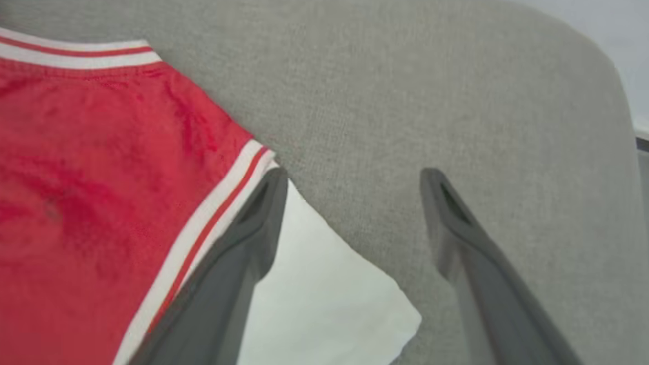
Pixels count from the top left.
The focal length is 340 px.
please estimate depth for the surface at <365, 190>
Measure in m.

Approximately 0.203 m.

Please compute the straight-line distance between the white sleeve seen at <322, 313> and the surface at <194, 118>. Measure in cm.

Approximately 12.9 cm.

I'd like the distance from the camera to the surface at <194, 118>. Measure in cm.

Approximately 19.3 cm.

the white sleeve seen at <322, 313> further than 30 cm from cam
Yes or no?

No.

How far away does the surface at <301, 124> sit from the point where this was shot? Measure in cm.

Approximately 20.8 cm.

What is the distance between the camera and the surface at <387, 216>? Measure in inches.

Approximately 7.9 in.

